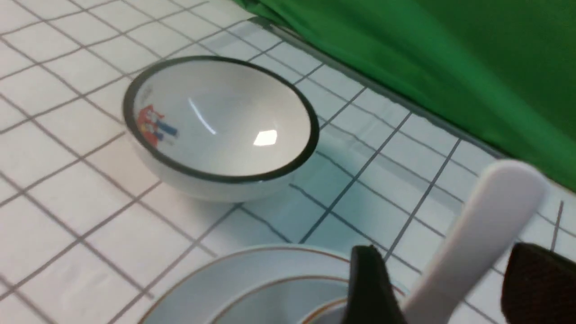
**Question:** please estimate depth for pixel (x=304, y=236)
(A) 266 millimeters (B) 584 millimeters
**Answer:** (A)

**Question:** How far apart are pixel (x=73, y=70) and pixel (x=495, y=48) in real space, point to point?
(A) 330 millimeters (B) 182 millimeters
**Answer:** (A)

**Question:** what depth is pixel (x=375, y=33) at
(A) 93 millimeters (B) 47 millimeters (C) 184 millimeters (D) 364 millimeters
**Answer:** (D)

**Question:** pixel (x=244, y=168) or pixel (x=94, y=69) nearer to camera
(A) pixel (x=94, y=69) (B) pixel (x=244, y=168)
**Answer:** (B)

**Question:** Tell me the distance from the viewpoint to pixel (x=495, y=48).
(A) 561 millimeters (B) 184 millimeters (C) 981 millimeters (D) 321 millimeters
**Answer:** (D)

**Question:** If I'm looking through this camera, how far away is pixel (x=73, y=70)?
(A) 186 millimeters (B) 320 millimeters
**Answer:** (B)

**Question:** I want to know how far pixel (x=88, y=134) is from the camera.
(A) 282 millimeters (B) 128 millimeters
**Answer:** (A)

